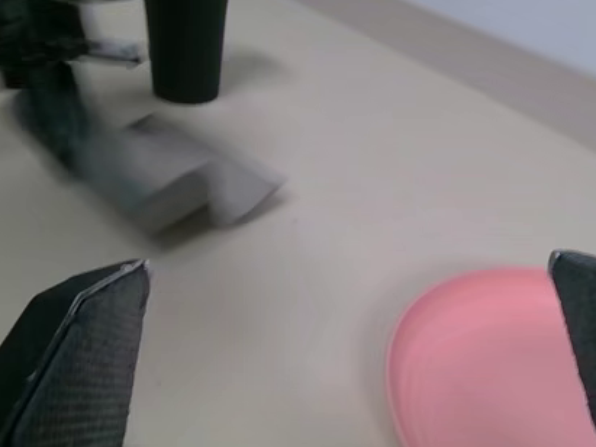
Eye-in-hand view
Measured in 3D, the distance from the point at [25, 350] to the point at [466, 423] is 0.250 m.
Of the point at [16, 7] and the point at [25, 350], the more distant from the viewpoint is the point at [16, 7].
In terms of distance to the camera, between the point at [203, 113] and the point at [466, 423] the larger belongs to the point at [203, 113].
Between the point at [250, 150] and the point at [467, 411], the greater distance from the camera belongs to the point at [250, 150].
